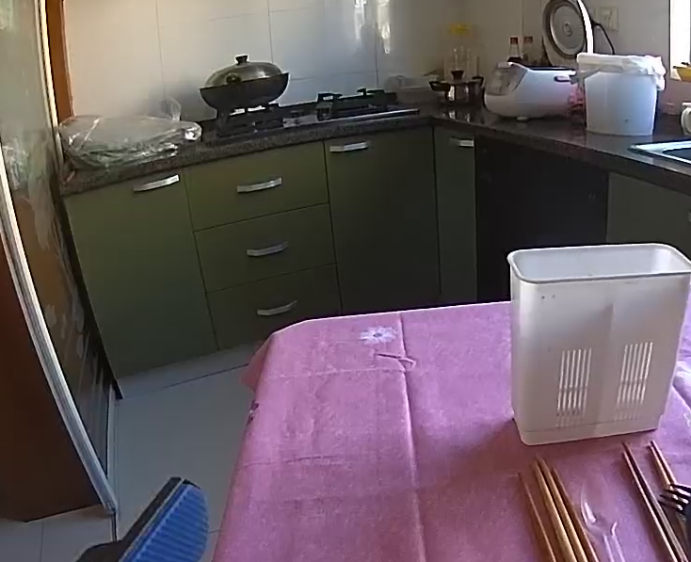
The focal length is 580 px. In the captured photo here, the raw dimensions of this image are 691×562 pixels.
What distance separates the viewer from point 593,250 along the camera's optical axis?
1.459 feet

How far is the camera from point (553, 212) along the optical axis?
1451 millimetres

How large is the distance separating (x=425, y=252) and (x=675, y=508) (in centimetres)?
183.3

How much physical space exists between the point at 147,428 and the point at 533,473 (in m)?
1.61

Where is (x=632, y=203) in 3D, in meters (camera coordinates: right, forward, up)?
(0.619, 1.150, 0.179)

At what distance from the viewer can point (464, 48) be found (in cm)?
236.5

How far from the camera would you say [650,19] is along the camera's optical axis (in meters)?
1.55

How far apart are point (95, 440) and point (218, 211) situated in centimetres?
81.2

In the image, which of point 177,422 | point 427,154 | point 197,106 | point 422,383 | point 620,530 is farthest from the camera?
point 197,106

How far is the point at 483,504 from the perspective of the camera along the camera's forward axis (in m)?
0.41

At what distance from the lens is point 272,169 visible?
187.4 cm

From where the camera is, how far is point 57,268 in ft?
5.15

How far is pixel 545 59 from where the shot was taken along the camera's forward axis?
1.96 m

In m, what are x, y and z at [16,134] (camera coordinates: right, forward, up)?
(-0.887, 1.329, 0.395)

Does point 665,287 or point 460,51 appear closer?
point 665,287

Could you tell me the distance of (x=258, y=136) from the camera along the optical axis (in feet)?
6.06

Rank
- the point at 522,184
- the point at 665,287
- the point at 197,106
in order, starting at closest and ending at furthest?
the point at 665,287
the point at 522,184
the point at 197,106

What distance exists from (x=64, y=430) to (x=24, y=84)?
38.36 inches

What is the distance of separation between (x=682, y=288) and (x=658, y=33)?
1585mm

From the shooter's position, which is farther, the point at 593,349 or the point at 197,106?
the point at 197,106

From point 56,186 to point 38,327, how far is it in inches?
27.76

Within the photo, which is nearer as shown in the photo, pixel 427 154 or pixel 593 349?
pixel 593 349

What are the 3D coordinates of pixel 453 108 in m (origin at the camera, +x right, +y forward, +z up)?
(0.378, 2.032, 0.635)
